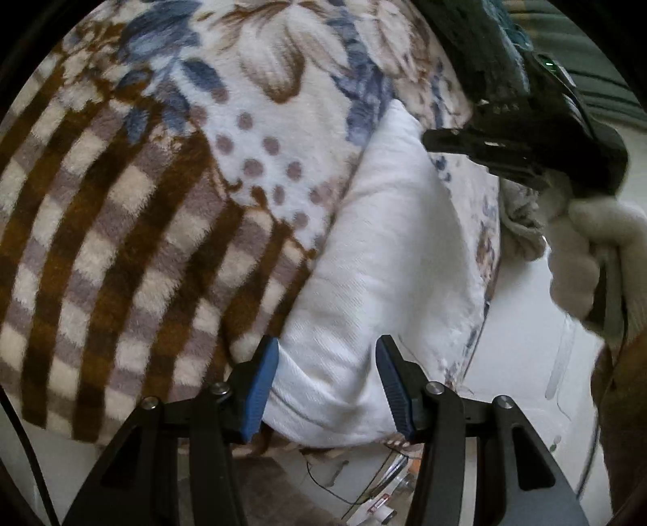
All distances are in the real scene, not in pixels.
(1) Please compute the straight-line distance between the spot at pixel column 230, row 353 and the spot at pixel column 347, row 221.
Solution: Roughly 10 cm.
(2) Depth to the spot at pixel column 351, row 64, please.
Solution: 14 cm from the camera.
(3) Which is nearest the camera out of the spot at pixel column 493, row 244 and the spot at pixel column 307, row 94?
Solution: The spot at pixel column 307, row 94, it seems.
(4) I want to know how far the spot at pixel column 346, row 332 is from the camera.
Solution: That's 13 cm.
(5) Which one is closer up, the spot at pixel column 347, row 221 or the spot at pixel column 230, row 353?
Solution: The spot at pixel column 230, row 353, it seems.
